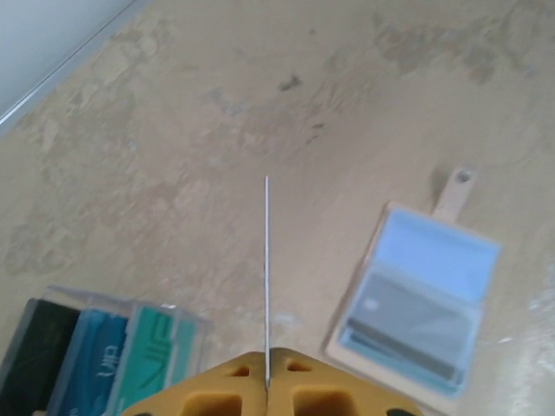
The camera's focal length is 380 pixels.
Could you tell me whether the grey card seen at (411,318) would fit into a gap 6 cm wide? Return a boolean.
false
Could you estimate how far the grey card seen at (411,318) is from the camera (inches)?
12.1 in
